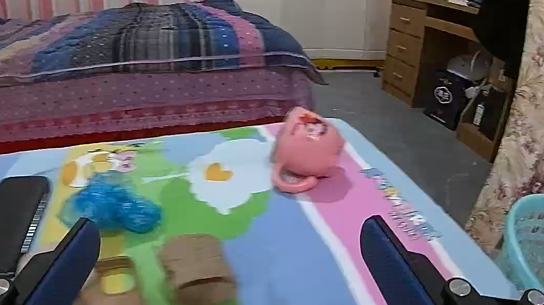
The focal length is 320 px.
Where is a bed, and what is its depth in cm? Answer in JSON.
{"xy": [99, 72], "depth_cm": 101.1}
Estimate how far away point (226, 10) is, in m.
1.762
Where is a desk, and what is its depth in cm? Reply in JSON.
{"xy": [430, 35], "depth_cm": 166.9}
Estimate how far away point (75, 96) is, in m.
1.027
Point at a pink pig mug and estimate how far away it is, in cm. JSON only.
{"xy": [306, 149], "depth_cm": 35.5}
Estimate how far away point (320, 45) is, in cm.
255.2
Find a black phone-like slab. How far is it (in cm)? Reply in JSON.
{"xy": [5, 224], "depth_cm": 27.7}
